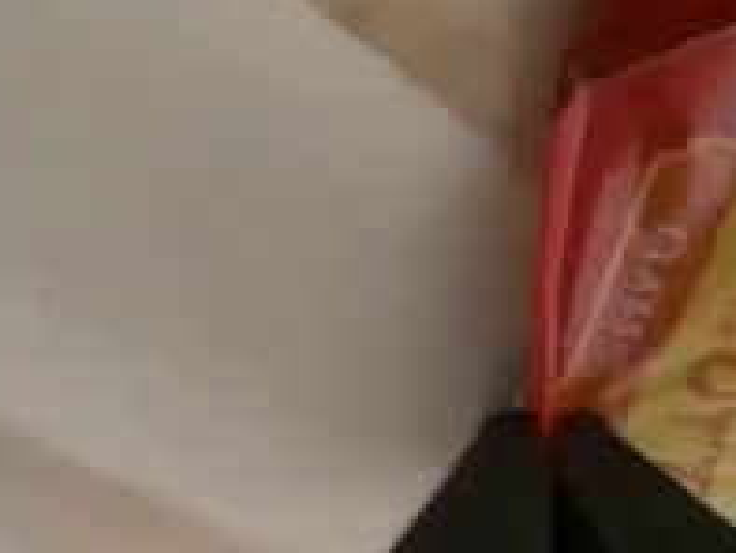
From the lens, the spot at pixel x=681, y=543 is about 7.7 cm away.
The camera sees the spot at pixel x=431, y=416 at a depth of 10.1 cm.
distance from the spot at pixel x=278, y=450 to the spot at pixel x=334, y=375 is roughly 0.8 cm
